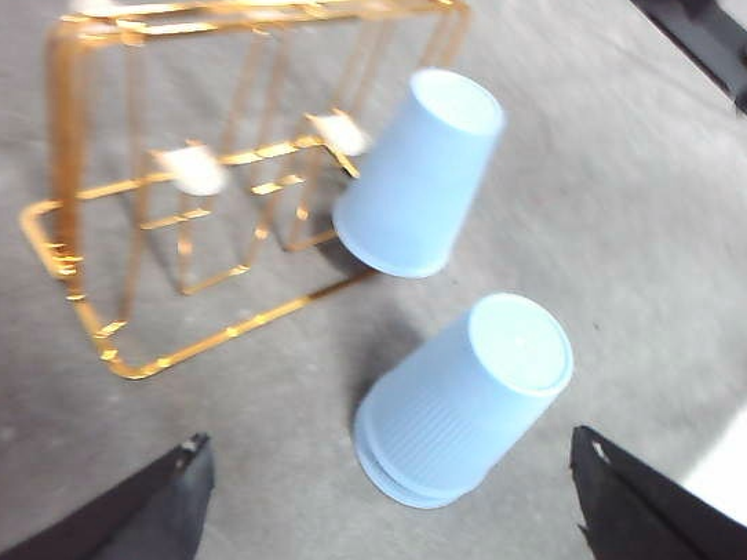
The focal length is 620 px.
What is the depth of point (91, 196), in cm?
40.1
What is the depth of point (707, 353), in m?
0.55
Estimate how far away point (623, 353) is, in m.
0.51
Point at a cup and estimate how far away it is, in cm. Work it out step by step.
Position in the image: (440, 418)
Endpoints: (411, 353), (513, 444)
Span in pixels = √((513 - 411)² + (444 - 353)²) = 137 px
Physical span ≈ 7.0 cm
Depth = focal length × physical span / span in pixels = 620 × 7.0 / 137 = 31.7 cm
